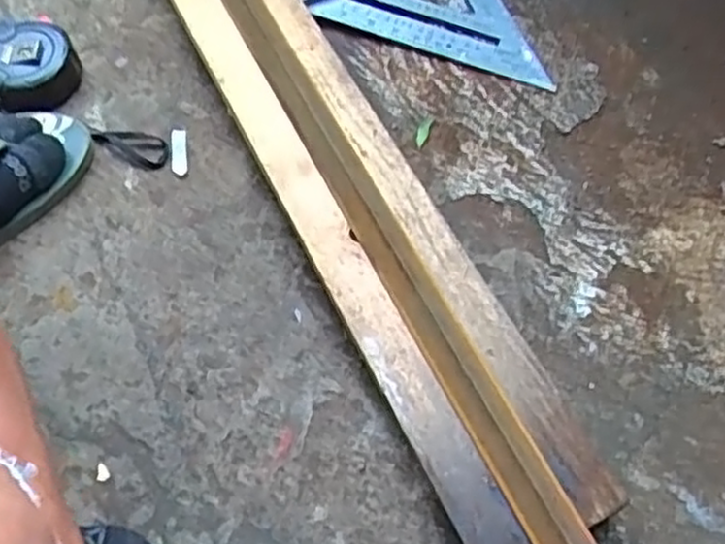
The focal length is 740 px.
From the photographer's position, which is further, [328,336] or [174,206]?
[174,206]

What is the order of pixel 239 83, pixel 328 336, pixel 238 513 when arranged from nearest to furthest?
pixel 238 513, pixel 328 336, pixel 239 83

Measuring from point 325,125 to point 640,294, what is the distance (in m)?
0.28

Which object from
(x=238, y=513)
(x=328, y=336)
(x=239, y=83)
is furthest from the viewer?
(x=239, y=83)

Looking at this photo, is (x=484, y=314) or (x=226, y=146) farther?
(x=226, y=146)

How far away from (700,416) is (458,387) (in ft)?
0.58

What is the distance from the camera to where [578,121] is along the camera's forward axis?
639 millimetres

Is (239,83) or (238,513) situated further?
(239,83)

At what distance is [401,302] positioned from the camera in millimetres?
520

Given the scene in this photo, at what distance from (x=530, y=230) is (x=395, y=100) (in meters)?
0.17

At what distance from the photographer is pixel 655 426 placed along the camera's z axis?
1.693 feet

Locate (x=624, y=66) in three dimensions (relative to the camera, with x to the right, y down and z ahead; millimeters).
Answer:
(236, -185, 657)

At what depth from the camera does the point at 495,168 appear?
615mm

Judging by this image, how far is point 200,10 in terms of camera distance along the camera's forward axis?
66.1 cm

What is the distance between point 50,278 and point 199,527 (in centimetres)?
23.5

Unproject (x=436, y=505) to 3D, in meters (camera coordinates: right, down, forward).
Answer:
(0.050, 0.158, 0.501)

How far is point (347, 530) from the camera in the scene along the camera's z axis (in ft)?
1.63

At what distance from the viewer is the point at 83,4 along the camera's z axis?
72.4cm

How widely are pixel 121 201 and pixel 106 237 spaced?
3.7cm

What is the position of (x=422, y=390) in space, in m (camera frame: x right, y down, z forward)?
(0.041, 0.080, 0.499)

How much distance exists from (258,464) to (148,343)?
0.13 metres

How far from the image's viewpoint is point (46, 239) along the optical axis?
2.004 ft

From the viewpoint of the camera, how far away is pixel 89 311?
58.2 centimetres
